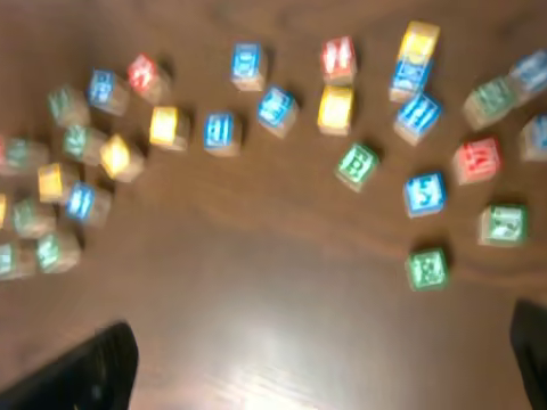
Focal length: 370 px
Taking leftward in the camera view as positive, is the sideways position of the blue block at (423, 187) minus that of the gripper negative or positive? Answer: negative
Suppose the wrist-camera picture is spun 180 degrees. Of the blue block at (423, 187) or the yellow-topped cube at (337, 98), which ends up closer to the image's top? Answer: the blue block
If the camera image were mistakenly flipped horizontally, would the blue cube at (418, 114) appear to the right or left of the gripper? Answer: left
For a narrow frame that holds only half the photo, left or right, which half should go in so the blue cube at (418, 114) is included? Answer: right
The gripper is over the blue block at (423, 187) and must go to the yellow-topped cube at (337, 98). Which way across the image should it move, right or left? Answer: left
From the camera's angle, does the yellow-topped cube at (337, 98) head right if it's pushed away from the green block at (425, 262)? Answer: no
